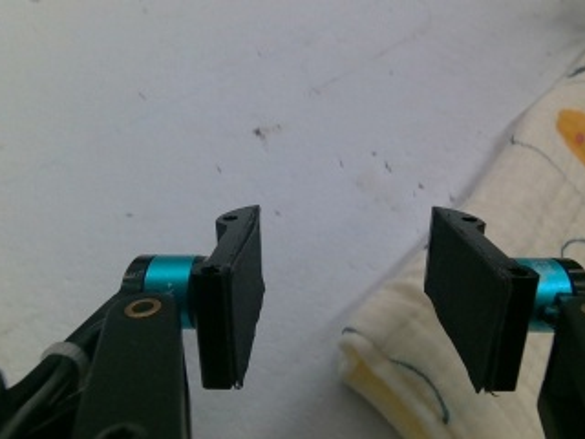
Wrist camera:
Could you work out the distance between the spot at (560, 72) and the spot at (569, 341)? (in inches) 9.1 in
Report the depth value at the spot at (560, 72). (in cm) 23.0 cm
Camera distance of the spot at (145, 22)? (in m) 0.217 m
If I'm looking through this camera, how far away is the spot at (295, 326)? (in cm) 13.1 cm
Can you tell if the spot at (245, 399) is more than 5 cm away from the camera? yes
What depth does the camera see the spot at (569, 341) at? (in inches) 2.4 in
